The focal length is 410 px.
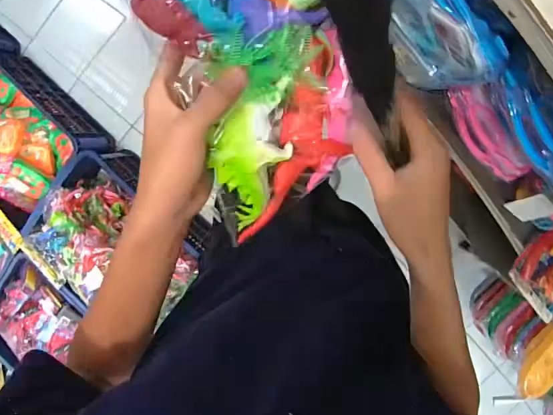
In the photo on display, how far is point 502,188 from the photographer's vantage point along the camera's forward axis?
701 mm

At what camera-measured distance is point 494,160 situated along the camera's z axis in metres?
0.651

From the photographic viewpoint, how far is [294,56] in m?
0.284

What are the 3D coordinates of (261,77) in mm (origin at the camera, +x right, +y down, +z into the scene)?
(-9, -91, 280)

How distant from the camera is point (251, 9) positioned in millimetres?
261

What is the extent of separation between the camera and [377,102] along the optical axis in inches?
10.45

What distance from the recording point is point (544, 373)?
82.7 centimetres

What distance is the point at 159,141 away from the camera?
260 mm

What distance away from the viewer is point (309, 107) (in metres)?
0.300

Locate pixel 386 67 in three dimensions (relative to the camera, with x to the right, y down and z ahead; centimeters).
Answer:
(7.5, -9.3, 25.8)

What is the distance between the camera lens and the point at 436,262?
305mm

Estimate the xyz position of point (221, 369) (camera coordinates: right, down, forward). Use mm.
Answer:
(-39, 121, 290)
